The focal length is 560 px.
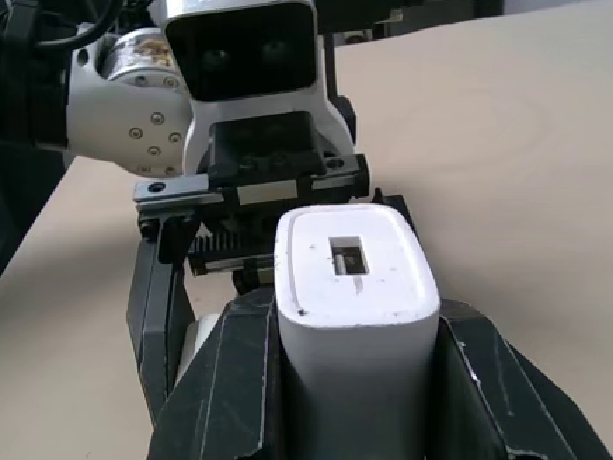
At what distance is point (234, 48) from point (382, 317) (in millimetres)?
105

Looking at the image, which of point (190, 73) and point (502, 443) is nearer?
point (502, 443)

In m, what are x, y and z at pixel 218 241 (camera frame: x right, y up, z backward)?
(-0.028, -0.004, -0.175)

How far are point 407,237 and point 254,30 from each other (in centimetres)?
8.3

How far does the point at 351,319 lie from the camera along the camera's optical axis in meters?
0.07

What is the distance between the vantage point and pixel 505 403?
6.4 centimetres

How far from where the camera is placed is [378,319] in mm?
70

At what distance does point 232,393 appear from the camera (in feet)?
0.21

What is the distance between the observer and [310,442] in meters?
0.08

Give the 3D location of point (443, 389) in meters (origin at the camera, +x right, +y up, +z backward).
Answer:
(0.019, -0.022, -0.076)

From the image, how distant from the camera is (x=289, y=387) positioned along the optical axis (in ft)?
0.25

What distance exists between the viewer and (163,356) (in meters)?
0.14

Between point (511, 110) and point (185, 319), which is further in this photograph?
point (511, 110)

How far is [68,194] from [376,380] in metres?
0.35

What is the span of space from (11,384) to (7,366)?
0.01 m

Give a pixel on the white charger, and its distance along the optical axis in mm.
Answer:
(351, 338), 70 mm

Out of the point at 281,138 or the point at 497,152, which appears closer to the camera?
the point at 281,138

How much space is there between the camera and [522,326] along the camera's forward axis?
0.630ft
